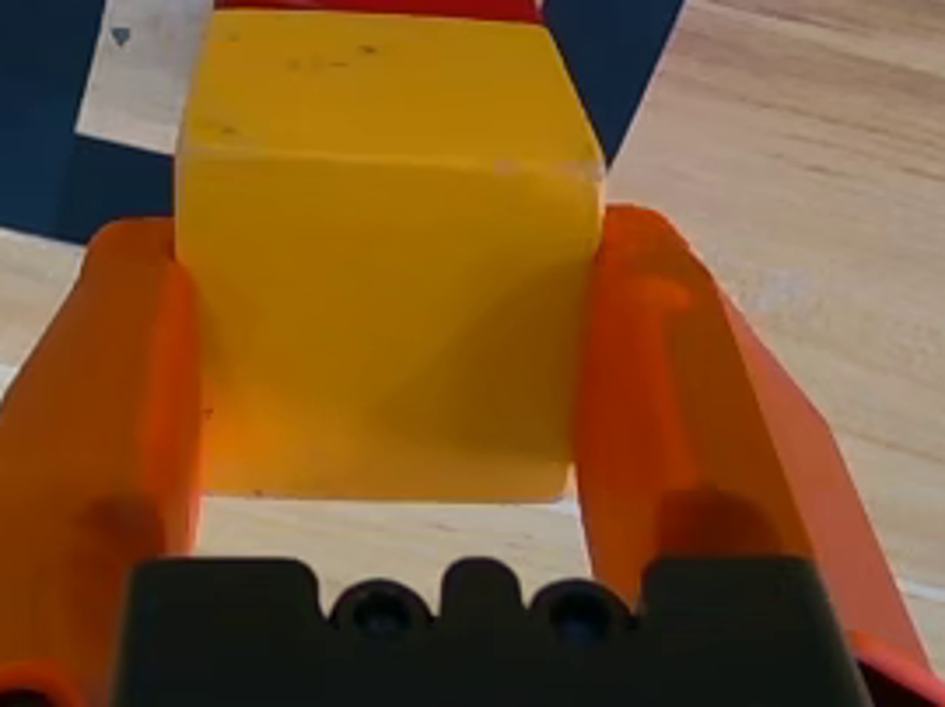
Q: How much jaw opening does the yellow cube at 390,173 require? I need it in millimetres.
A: 40
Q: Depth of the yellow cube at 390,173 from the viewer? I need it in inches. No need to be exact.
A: 5
